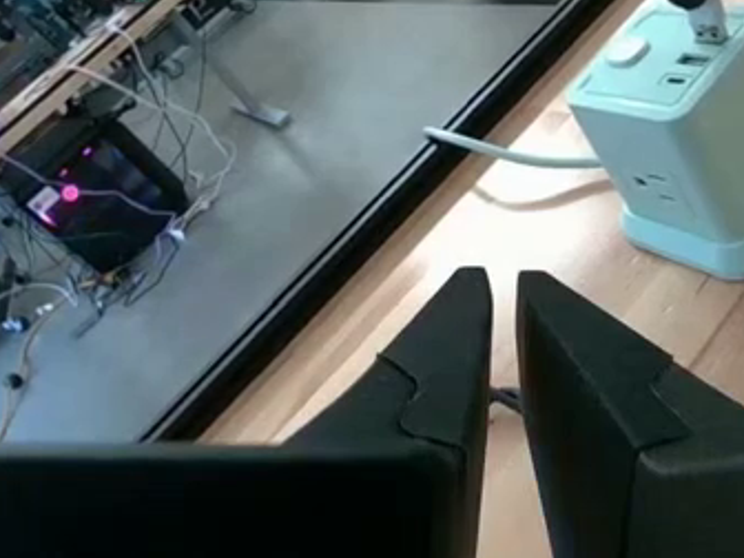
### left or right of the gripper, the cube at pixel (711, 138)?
Right.

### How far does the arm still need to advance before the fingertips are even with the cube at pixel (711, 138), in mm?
Approx. 156 mm.

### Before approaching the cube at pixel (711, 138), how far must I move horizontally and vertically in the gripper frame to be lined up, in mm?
90 mm right, then 21 mm down.

